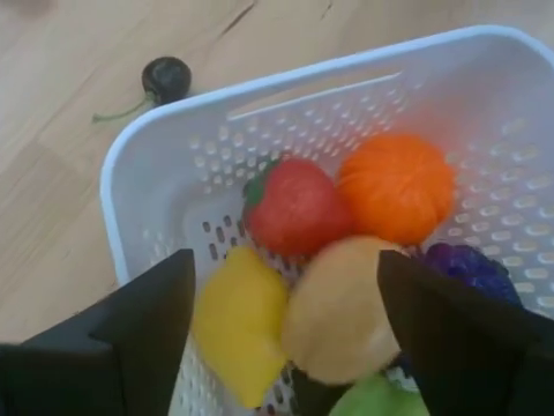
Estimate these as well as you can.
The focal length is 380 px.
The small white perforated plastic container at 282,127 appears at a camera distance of 13.8 centimetres.
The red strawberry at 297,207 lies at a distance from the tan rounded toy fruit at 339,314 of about 4.5 centimetres.
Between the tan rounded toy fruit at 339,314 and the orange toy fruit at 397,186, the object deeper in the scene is the orange toy fruit.
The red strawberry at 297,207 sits 15.4 centimetres from the camera.
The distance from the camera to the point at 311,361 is 14.0 centimetres.
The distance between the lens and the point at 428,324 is 8.2 centimetres.
